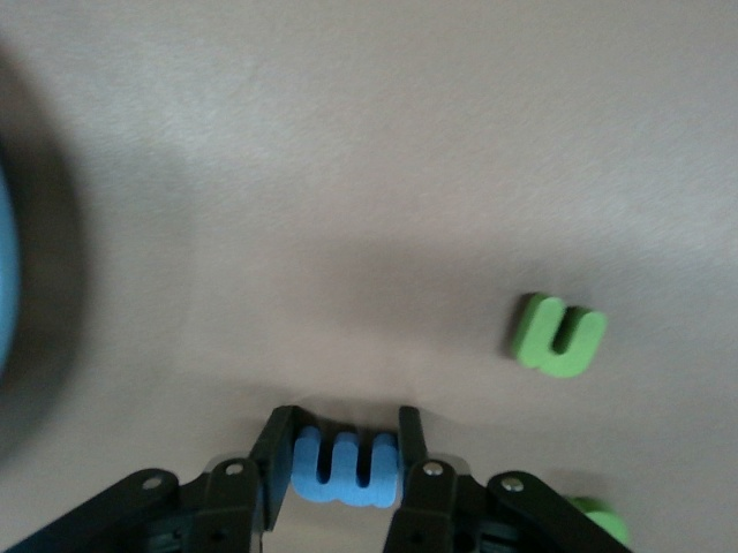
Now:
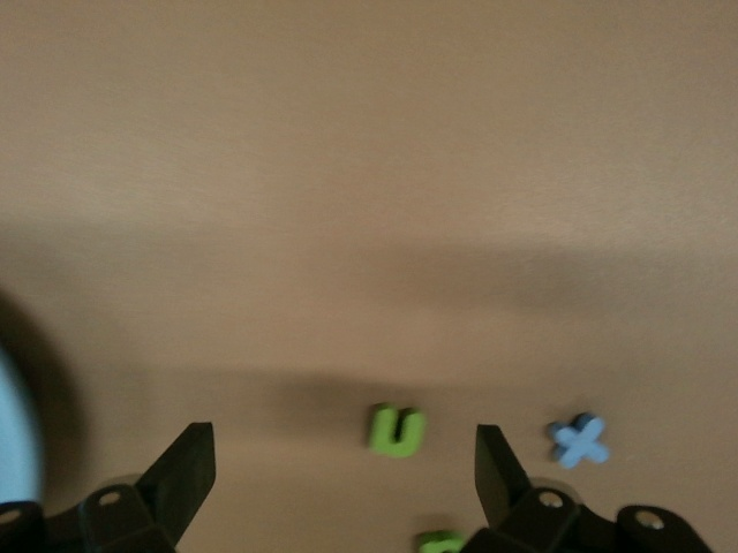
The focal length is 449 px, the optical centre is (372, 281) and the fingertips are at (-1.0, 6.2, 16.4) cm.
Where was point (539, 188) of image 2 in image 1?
out of view
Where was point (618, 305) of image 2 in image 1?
out of view
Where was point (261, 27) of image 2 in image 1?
out of view
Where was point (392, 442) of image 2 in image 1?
[550, 352]
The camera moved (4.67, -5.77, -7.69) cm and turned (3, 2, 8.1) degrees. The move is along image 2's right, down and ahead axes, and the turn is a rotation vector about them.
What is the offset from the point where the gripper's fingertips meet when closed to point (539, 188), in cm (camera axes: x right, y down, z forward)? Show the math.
Match in image 1: out of view, so can't triangulate
Depth by eye ≈ 21.8 cm
Right of the camera = (x − centre x) × depth ÷ focal length = (539 − 372) × 21.8 ÷ 449 = 8.1 cm
Down from the camera = (y − centre y) × depth ÷ focal length = (188 − 281) × 21.8 ÷ 449 = -4.5 cm
Offset = (right, down, depth) − fingertips = (8.1, -4.5, 21.8) − (-1.0, 6.2, 16.4) = (9.1, -10.7, 5.4) cm
Between the fingers? no
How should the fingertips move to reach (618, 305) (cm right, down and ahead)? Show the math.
Match in image 1: out of view, so can't triangulate
Depth by eye ≈ 22.6 cm
Right of the camera = (x − centre x) × depth ÷ focal length = (618 − 372) × 22.6 ÷ 449 = 12.4 cm
Down from the camera = (y − centre y) × depth ÷ focal length = (305 − 281) × 22.6 ÷ 449 = 1.2 cm
Offset = (right, down, depth) − fingertips = (12.4, 1.2, 22.6) − (-1.0, 6.2, 16.4) = (13.4, -5.0, 6.2) cm
Between the fingers? no
